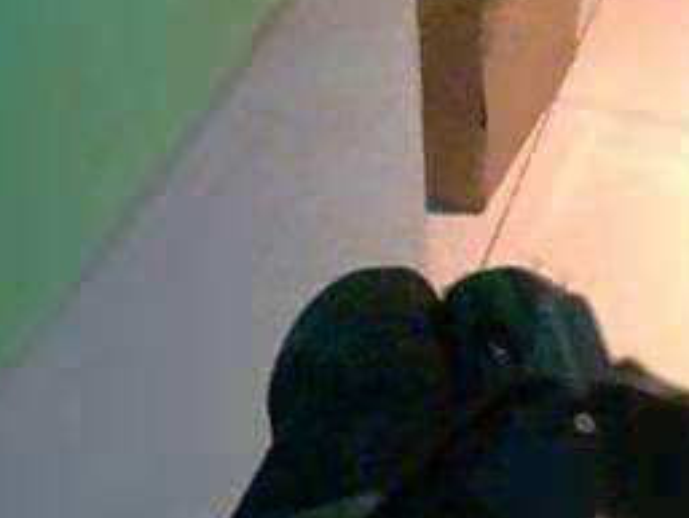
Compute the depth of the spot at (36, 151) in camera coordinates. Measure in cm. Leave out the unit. 38.4
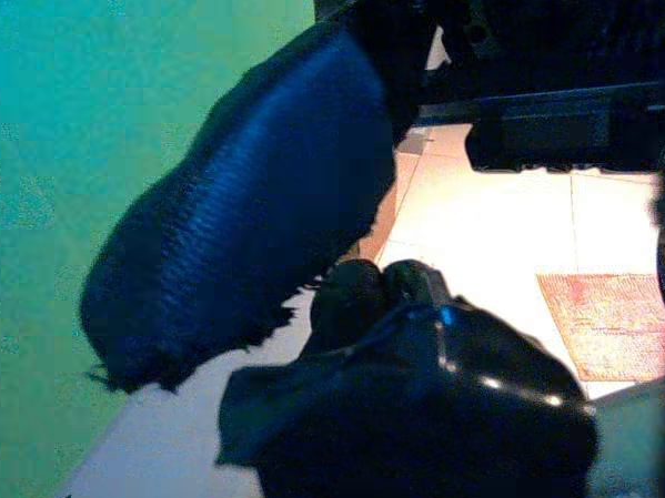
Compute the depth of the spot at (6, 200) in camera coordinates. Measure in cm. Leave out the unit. 24.8
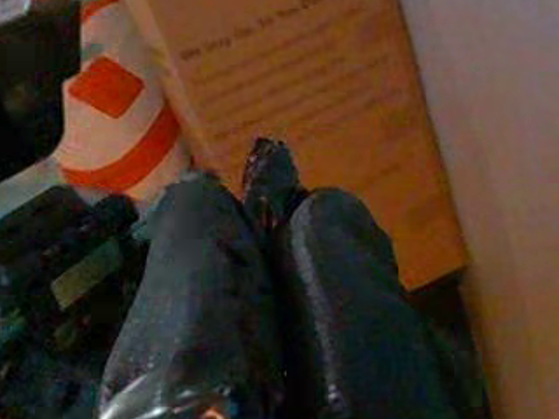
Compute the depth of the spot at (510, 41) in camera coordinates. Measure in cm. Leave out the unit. 41.5
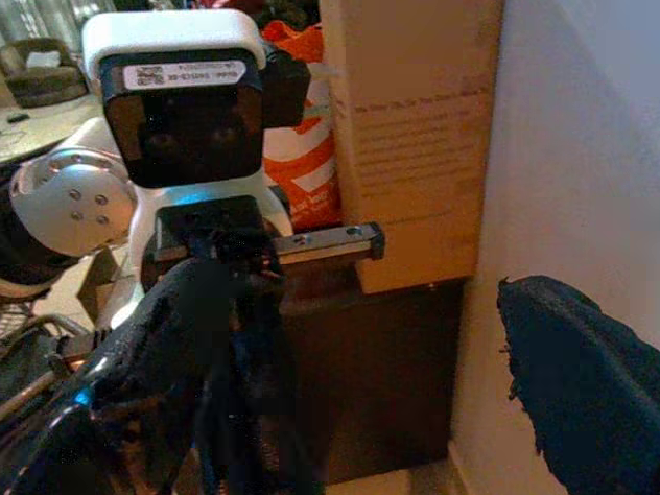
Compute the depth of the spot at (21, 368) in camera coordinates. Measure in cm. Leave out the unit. 80.2
